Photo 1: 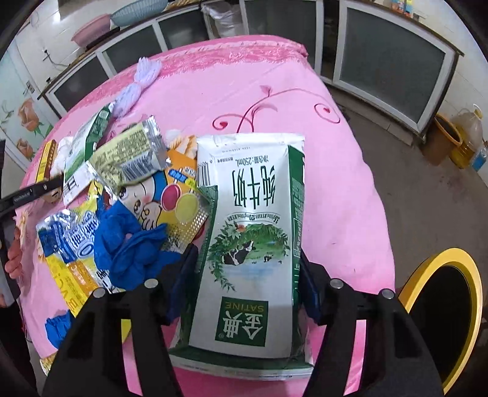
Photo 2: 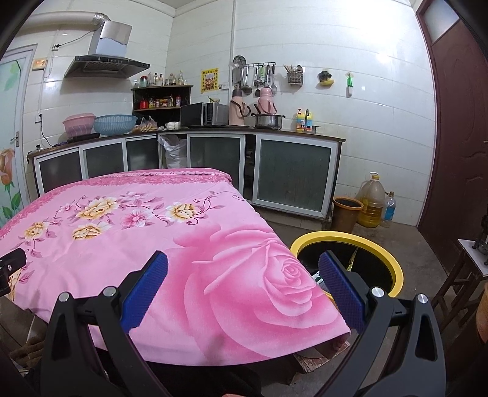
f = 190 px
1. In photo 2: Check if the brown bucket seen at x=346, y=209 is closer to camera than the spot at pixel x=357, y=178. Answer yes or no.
Yes
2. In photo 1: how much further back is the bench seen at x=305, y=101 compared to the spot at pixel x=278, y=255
Approx. 100 millimeters
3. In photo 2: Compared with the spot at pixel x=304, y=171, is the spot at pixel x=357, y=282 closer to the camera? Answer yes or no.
Yes
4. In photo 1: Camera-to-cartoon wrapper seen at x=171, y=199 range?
Approx. 147 millimeters
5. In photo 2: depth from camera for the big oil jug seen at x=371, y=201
Approx. 1452 millimeters
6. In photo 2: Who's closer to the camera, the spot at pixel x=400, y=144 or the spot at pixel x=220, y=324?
The spot at pixel x=220, y=324
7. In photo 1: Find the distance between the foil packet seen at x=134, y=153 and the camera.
Approx. 127 millimeters
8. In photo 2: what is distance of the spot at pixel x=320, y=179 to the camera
Approx. 1290 millimeters
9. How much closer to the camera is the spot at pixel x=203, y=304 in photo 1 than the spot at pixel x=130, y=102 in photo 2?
1819 millimeters
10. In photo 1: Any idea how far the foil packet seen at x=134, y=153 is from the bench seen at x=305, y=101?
Approx. 191 millimeters
